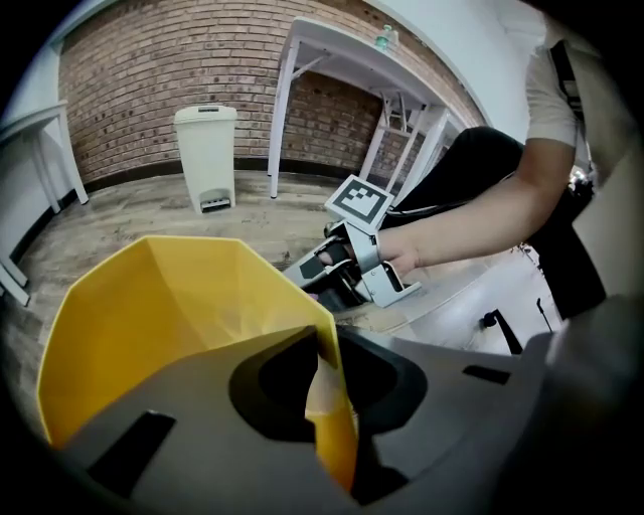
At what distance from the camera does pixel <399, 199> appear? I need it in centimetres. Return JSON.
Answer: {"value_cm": 92.1}
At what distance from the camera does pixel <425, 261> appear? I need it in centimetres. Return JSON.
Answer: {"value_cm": 18.2}
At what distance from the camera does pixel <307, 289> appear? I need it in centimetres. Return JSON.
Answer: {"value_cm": 17.4}
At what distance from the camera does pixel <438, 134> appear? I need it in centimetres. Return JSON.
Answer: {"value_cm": 59.0}
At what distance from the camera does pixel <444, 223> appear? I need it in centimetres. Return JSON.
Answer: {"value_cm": 17.3}
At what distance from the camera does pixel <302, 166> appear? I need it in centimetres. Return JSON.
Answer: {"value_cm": 107.7}
